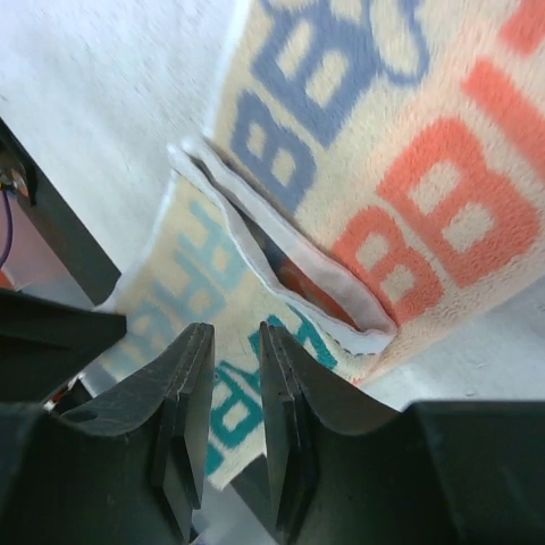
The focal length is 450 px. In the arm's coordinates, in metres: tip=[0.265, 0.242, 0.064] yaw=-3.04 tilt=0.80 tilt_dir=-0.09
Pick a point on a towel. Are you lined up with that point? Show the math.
Towel: pixel (444, 193)
Spot straight below the gripper: (333, 248)
Error right in the picture ≈ 0.034 m
Error up in the picture ≈ 0.043 m
Picture right, in the arm's axes = (cos(yaw), sin(yaw)) = (cos(-3.04), sin(-3.04)) = (-0.995, -0.101)
Picture up, in the arm's axes = (-sin(yaw), cos(yaw)) = (0.101, -0.995)
Move = error right × picture right + error up × picture up = 0.034 × (-0.995, -0.101) + 0.043 × (0.101, -0.995) = (-0.029, -0.046) m
Goal = tip + move = (0.265, 0.242) + (-0.029, -0.046) = (0.236, 0.196) m
Distance to move = √((-0.029)² + (-0.046)²) = 0.054 m
Lined up (within 0.02 m)? 0.054 ≥ 0.02, so no
